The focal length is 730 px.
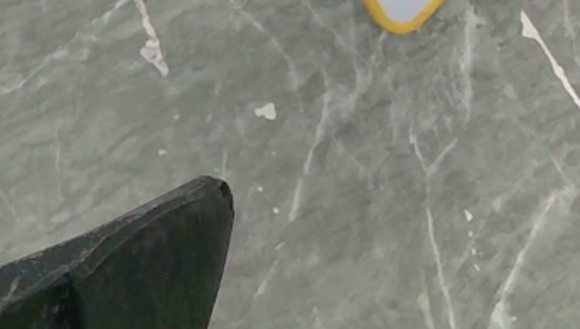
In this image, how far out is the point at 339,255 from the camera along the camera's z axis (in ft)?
1.376

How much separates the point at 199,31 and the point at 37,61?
0.310 feet

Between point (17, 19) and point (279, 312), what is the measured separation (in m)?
0.243

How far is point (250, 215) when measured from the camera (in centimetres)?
43.2

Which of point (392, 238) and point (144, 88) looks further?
point (144, 88)

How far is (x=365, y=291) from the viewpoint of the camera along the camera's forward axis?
41.2cm

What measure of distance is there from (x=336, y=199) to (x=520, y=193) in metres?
0.109

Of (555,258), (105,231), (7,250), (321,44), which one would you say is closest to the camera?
(105,231)

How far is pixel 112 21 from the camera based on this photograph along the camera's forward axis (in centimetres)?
48.1

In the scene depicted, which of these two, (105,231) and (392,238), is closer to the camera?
(105,231)

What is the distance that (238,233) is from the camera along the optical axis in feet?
1.407

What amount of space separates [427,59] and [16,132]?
0.244m

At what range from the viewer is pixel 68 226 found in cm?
43.8

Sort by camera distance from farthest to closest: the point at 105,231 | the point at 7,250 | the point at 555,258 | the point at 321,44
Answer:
1. the point at 321,44
2. the point at 7,250
3. the point at 555,258
4. the point at 105,231

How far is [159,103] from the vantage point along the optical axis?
1.508 feet

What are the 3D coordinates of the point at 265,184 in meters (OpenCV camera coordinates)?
(-0.012, 0.011, 0.437)

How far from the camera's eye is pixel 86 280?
0.336 feet

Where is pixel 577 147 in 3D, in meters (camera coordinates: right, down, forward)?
(0.177, -0.009, 0.429)

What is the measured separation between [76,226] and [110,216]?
1.8 centimetres

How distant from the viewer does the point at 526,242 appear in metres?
0.413

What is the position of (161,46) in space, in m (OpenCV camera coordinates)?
(-0.076, -0.073, 0.473)

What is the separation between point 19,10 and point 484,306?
33.4 centimetres

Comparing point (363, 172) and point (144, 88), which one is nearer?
point (363, 172)
